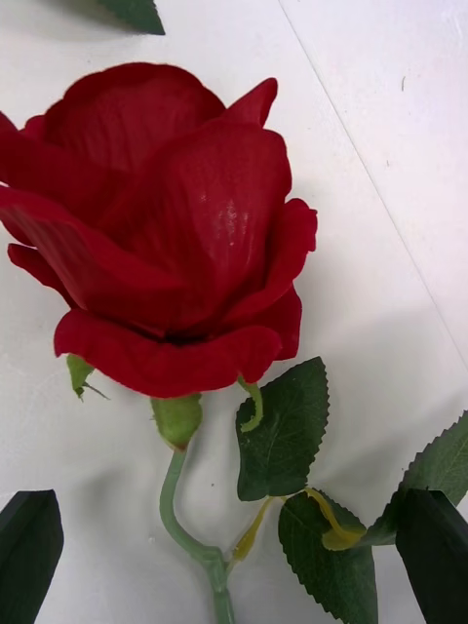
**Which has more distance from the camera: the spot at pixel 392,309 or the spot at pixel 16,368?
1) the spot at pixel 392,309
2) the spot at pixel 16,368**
1

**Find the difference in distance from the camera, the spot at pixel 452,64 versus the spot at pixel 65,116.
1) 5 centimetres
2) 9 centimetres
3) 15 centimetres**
2

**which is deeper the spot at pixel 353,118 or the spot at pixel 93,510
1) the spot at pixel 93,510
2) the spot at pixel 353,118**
2

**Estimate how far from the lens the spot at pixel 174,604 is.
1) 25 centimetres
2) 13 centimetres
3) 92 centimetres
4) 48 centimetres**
2

